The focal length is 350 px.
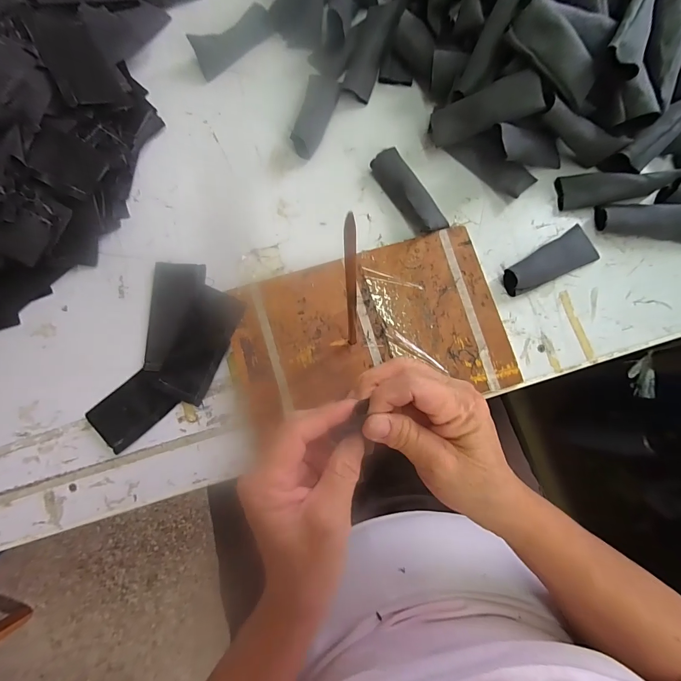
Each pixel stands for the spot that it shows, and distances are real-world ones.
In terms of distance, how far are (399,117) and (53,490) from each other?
548 mm

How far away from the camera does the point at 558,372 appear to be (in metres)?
0.36

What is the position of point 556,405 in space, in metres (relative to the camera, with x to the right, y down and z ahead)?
(0.524, 0.158, 0.846)

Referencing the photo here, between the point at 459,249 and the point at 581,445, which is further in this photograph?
the point at 581,445

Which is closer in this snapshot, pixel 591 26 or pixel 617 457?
pixel 591 26

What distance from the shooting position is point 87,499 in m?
0.34

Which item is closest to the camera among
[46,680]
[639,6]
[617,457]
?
[639,6]

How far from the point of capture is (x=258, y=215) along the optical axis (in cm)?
39.5

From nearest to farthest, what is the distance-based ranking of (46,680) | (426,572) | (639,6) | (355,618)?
1. (355,618)
2. (426,572)
3. (639,6)
4. (46,680)

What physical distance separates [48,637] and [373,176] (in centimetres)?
154.8

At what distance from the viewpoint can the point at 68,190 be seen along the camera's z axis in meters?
0.34

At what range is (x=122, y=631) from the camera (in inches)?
40.41

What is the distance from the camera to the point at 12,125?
0.32m

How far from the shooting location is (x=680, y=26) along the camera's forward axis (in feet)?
1.09

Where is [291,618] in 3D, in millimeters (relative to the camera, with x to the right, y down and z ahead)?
(-26, 150, 188)

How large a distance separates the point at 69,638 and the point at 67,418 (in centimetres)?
116.9

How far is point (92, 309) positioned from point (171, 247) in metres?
0.11

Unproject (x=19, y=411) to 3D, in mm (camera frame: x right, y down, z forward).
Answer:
(-331, 73, 359)

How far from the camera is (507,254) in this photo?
15.11 inches

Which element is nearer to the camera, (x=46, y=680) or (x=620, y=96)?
(x=620, y=96)

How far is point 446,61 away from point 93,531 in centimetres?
142.1

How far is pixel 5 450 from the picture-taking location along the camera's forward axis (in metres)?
0.35

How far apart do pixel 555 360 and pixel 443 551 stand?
0.22 meters
